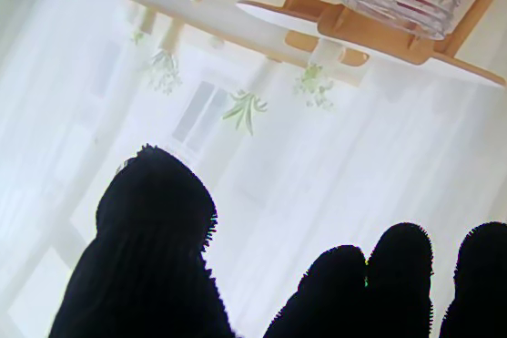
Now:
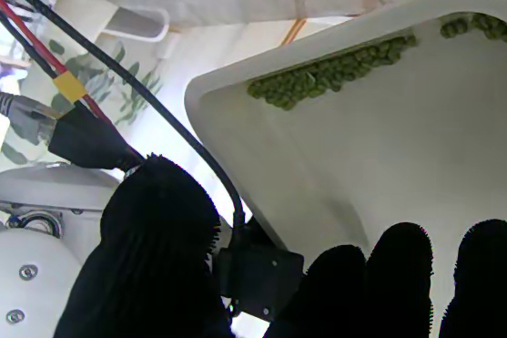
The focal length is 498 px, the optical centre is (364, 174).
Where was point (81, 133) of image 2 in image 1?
moved
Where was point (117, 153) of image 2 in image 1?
moved
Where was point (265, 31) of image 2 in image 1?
out of view
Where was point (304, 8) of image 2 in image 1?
out of view
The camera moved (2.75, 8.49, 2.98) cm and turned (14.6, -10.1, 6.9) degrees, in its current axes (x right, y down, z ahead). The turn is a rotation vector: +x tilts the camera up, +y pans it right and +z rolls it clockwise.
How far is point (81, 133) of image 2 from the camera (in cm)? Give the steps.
In image 1: it moved, so can't triangulate
Depth ≈ 24.5 cm
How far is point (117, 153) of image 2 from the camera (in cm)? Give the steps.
In image 1: it moved, so can't triangulate
Depth ≈ 25.6 cm
